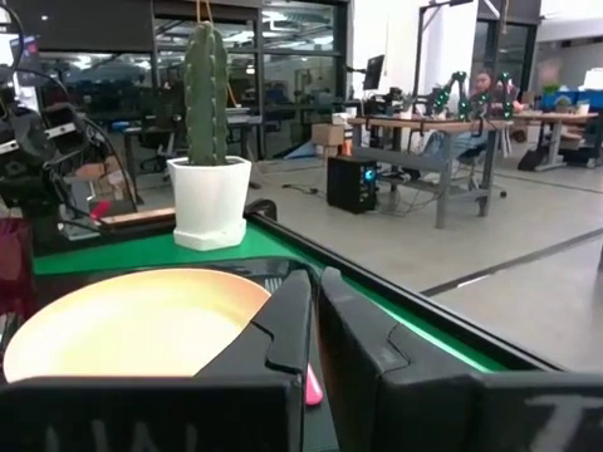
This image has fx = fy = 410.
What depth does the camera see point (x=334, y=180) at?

around 3.96 m

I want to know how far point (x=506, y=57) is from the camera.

around 5.46 m

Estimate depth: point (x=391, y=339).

around 0.07 m

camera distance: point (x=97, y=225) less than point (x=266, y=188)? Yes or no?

yes

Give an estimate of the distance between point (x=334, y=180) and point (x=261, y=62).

around 2.28 m

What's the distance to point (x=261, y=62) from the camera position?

around 5.25 m

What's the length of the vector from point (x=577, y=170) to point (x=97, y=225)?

around 6.18 m

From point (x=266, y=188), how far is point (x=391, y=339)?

around 4.65 m

